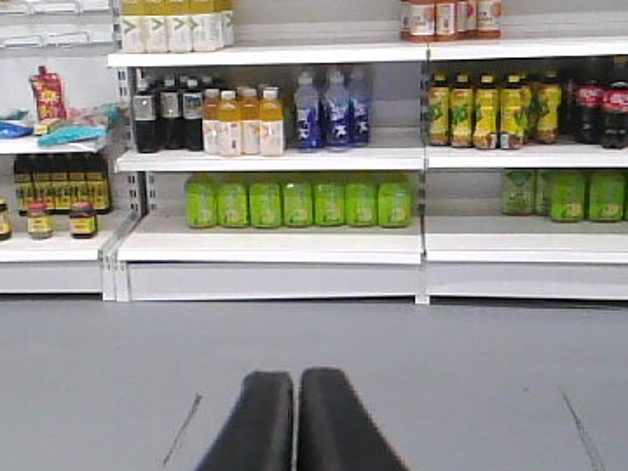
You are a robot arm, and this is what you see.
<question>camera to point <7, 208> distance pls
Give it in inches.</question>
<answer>It's about 102.8 in away.</answer>
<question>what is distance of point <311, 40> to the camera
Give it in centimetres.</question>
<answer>Around 256.7 cm.</answer>
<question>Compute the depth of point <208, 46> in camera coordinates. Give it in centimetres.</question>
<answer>232.7 cm.</answer>
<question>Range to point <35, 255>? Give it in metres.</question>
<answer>2.470 m, roughly.</answer>
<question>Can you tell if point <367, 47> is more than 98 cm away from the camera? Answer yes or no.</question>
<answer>Yes</answer>
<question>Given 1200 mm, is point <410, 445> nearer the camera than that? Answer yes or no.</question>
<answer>No</answer>
